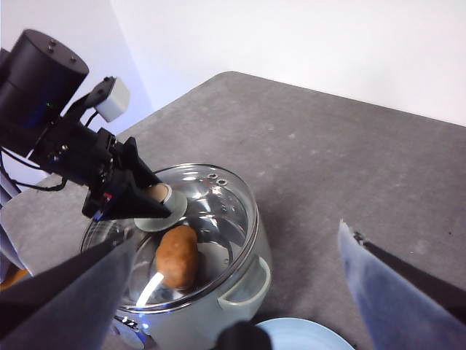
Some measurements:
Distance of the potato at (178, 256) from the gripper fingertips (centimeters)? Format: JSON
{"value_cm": 33.3}
